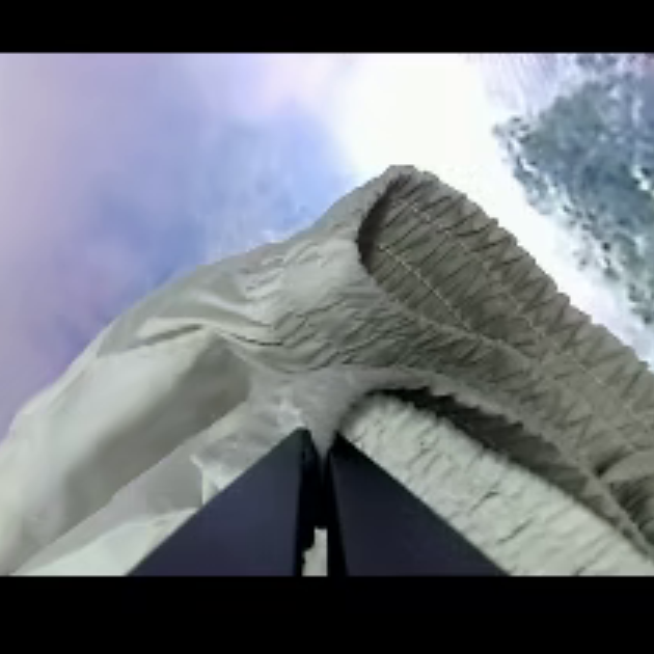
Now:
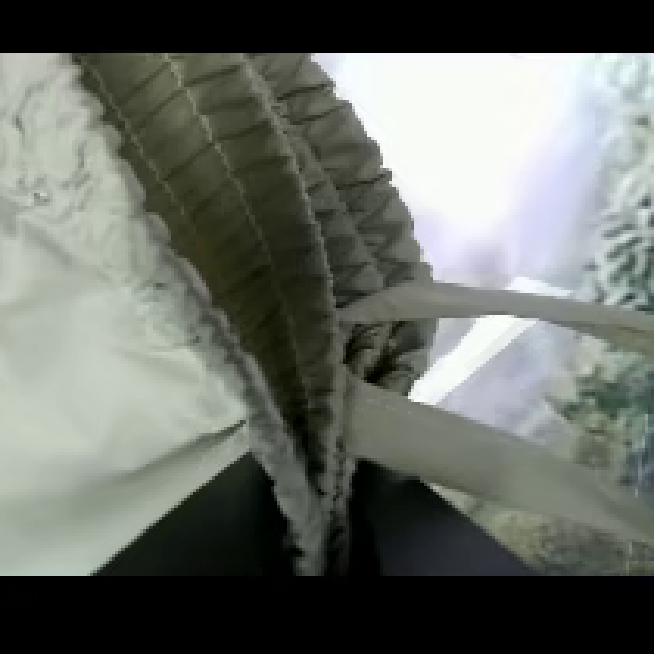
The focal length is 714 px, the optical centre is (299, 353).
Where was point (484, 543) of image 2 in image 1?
on the gripper
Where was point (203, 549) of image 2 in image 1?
on the gripper
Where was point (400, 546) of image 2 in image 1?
on the gripper
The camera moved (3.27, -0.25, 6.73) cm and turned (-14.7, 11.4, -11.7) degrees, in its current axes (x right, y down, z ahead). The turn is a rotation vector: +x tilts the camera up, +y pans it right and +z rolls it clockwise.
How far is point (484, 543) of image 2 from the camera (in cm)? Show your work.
Match in image 1: it moves with the camera, so can't triangulate
Depth ≈ 10.7 cm
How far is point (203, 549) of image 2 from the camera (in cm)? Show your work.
Match in image 1: it moves with the camera, so can't triangulate
Depth ≈ 10.4 cm
